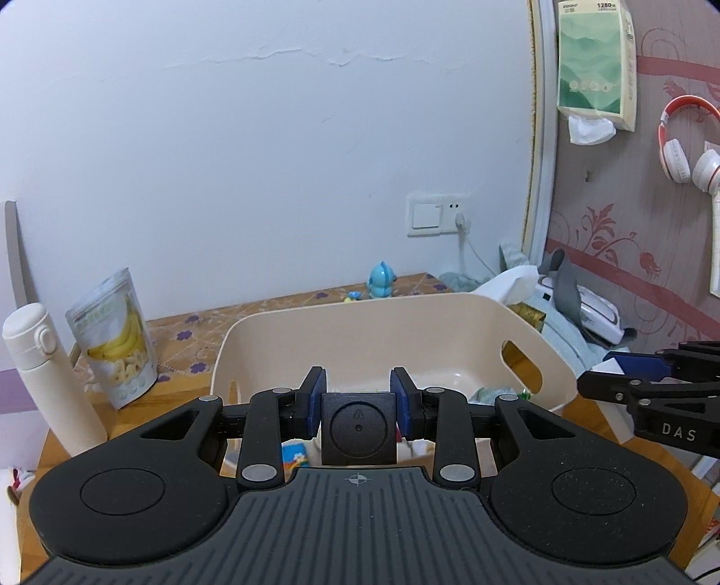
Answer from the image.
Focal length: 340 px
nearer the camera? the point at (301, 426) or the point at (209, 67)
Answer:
the point at (301, 426)
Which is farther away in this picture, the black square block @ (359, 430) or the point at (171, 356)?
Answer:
the point at (171, 356)
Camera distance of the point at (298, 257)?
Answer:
63.4 centimeters
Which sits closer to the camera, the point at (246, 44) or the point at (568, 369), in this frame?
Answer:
the point at (568, 369)
